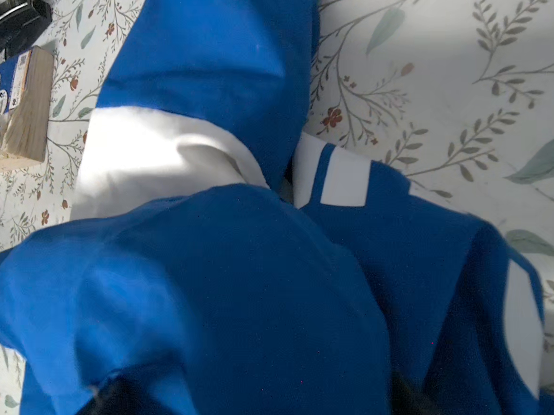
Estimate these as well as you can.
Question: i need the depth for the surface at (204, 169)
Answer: Approx. 12.7 centimeters.

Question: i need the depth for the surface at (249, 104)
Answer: Approx. 14.4 centimeters.

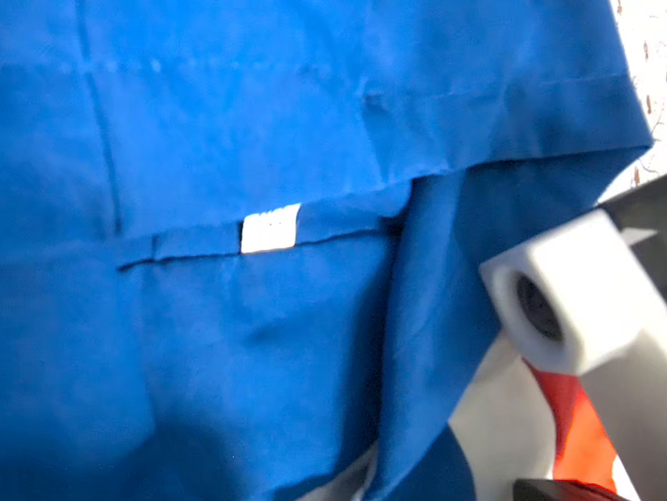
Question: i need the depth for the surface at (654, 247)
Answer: Approx. 11.1 centimeters.

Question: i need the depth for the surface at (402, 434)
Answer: Approx. 11.8 centimeters.

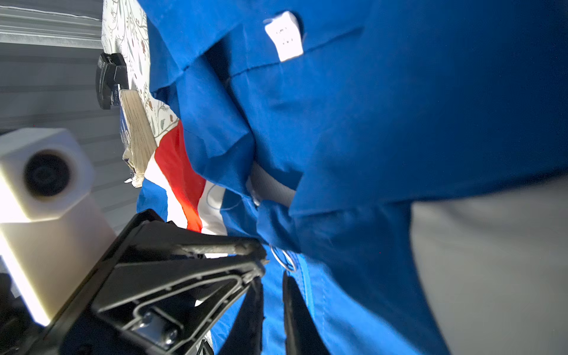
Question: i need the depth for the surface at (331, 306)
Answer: Approx. 8.6 centimeters.

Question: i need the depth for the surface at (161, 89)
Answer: Approx. 15.4 centimeters.

